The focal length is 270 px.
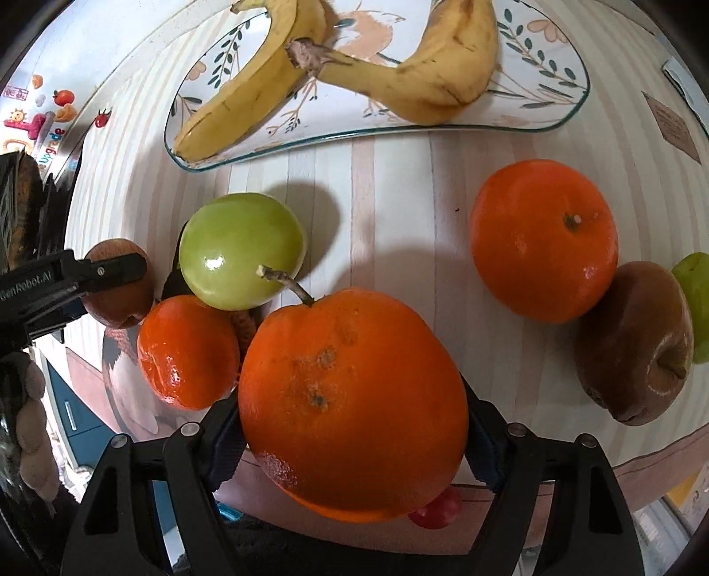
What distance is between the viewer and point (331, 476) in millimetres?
62

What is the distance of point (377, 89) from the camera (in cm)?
7.0

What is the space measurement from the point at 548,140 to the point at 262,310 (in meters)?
0.187

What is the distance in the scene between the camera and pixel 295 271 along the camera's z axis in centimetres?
11.4

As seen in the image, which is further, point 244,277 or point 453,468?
point 244,277

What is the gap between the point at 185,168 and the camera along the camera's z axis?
0.127 m

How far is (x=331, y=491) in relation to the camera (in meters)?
0.061

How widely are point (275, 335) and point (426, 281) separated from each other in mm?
74

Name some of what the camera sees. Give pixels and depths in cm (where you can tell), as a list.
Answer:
- banana plate [554, 95]
- big orange [355, 403]: 6.6 cm

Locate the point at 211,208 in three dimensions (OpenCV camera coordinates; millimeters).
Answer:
(-59, -39, 100)

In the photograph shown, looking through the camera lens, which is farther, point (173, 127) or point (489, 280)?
point (173, 127)

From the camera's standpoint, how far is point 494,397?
0.114m

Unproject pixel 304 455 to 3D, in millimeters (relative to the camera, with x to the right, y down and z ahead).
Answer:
(-13, 41, 64)

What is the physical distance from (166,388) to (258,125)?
0.509 feet

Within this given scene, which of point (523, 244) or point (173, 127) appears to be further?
point (173, 127)

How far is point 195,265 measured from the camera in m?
0.099

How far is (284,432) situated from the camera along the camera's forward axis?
6.7cm

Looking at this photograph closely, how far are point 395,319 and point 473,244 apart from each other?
44 millimetres
